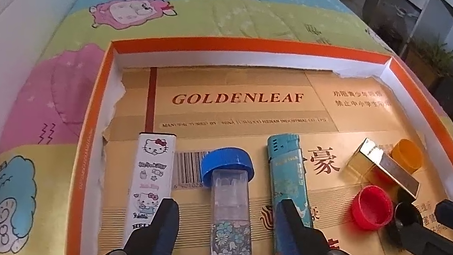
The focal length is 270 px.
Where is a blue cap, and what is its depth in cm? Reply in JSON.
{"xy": [228, 166], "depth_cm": 14.3}
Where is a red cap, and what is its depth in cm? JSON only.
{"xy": [372, 208], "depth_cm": 16.3}
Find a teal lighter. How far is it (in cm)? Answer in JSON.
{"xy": [288, 182], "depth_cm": 15.8}
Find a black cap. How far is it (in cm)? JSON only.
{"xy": [404, 221], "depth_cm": 15.2}
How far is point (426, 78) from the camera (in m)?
1.051
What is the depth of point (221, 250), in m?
0.120
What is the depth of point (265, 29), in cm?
31.0
